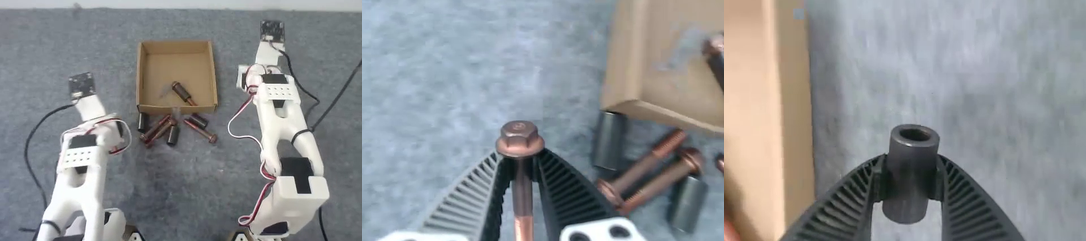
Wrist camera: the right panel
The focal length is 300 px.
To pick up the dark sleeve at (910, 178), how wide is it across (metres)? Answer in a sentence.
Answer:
The width of the dark sleeve at (910, 178) is 0.02 metres.
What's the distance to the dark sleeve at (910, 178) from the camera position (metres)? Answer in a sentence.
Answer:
Looking through the camera, the dark sleeve at (910, 178) is about 0.11 metres away.
